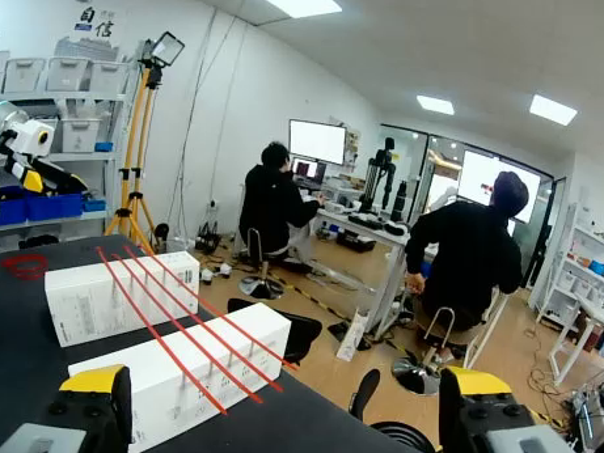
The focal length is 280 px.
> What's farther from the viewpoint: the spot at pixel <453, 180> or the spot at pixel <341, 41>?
The spot at pixel <453, 180>.
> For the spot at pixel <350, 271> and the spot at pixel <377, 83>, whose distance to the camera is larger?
The spot at pixel <377, 83>.
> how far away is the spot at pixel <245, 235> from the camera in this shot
199 cm.
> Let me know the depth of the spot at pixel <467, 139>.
470 cm.
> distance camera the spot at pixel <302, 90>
363 cm.
